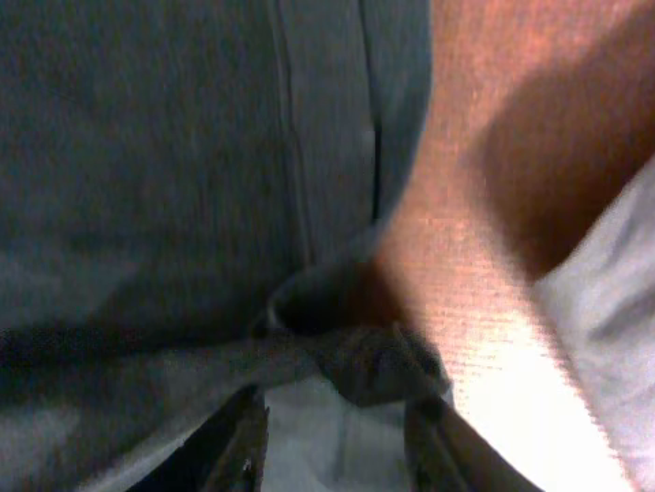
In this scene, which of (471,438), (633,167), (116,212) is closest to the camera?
(471,438)

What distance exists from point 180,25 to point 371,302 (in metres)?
0.09

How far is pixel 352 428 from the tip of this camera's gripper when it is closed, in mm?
45

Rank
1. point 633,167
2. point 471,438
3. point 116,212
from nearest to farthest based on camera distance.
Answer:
1. point 471,438
2. point 633,167
3. point 116,212

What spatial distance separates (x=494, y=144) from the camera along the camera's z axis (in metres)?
0.12

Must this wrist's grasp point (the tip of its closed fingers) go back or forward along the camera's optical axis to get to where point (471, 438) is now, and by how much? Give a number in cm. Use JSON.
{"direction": "back", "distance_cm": 2.7}

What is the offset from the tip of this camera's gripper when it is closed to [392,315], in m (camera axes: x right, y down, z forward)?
(0.017, -0.015, 0.034)

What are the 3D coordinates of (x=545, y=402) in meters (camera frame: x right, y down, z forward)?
(0.063, 0.045, 0.127)

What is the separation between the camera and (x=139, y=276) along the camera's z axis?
0.14 m

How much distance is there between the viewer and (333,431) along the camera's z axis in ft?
0.44

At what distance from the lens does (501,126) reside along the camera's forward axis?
114 millimetres

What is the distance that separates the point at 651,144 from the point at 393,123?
65mm

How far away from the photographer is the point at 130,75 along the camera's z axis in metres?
0.13

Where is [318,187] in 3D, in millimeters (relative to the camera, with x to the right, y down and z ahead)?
(-2, -16, 123)

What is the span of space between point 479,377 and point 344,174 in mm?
71

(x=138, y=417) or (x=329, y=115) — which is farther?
(x=138, y=417)

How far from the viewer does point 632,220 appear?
0.282ft

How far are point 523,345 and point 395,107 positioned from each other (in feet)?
0.25

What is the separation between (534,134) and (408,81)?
3.5 centimetres

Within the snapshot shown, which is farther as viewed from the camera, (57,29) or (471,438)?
(57,29)

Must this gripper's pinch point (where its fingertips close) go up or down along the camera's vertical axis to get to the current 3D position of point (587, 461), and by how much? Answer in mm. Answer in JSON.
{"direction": "down", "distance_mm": 29}

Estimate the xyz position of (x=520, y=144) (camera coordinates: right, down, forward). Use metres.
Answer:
(0.051, -0.027, 0.114)

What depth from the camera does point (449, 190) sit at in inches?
4.69

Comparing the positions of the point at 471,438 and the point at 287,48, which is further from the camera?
the point at 287,48

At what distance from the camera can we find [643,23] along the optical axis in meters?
0.10

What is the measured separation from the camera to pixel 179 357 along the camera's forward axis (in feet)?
0.45
